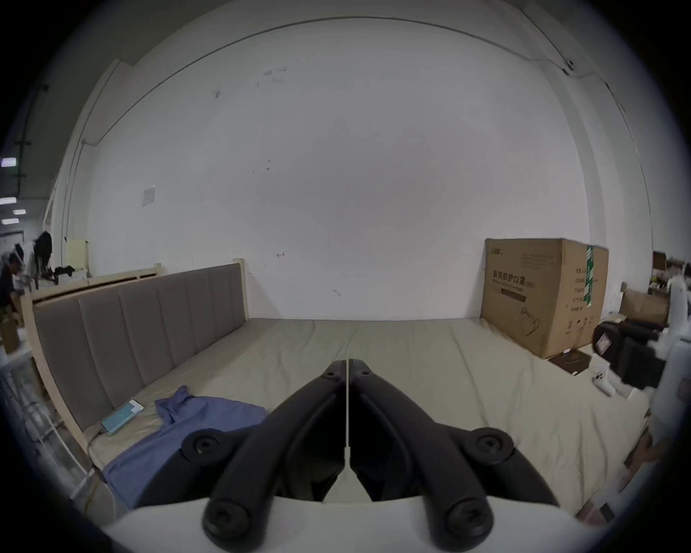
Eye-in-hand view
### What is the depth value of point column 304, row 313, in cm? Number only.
120

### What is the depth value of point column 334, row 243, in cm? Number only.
113

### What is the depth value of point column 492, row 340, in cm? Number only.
78

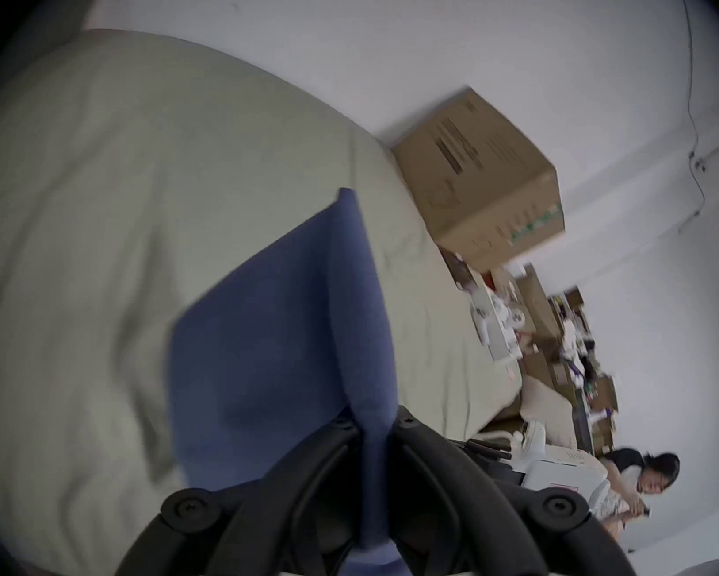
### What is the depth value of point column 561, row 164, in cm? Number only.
123

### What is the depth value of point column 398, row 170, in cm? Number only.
98

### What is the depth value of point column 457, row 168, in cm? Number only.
81

